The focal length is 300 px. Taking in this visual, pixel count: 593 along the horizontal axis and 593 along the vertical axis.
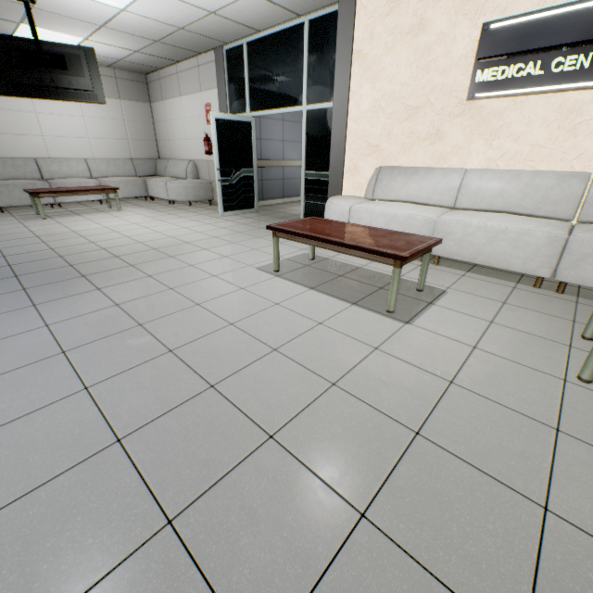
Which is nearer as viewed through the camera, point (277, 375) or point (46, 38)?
point (277, 375)

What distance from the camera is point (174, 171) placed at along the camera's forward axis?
8492 mm

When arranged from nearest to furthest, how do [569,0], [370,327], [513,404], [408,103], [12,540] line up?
[12,540], [513,404], [370,327], [569,0], [408,103]

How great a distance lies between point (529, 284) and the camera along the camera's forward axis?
3193mm

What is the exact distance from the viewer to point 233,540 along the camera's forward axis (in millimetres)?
1027

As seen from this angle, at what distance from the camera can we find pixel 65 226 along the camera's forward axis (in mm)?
5453

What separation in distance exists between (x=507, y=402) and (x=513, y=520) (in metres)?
0.69

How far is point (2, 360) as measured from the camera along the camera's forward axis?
6.23 ft

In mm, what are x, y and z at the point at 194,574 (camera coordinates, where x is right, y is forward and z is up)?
(-326, 944, -884)

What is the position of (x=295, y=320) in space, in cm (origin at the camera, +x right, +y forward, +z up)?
(-1, 243, -19)

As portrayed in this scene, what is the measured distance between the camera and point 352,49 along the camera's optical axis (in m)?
4.43

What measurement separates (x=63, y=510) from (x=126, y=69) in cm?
1036

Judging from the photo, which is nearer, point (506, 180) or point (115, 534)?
point (115, 534)

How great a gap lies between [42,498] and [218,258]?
2.99m

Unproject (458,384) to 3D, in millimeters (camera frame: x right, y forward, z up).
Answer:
(961, 1763, -521)

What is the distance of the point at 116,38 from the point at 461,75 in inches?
255

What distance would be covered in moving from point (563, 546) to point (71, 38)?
371 inches

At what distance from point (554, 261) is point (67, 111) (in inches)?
413

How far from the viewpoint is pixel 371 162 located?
4777mm

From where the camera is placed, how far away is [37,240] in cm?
455

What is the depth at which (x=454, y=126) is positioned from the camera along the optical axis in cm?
388

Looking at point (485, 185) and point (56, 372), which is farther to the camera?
point (485, 185)

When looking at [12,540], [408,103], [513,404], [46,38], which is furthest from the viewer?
[46,38]
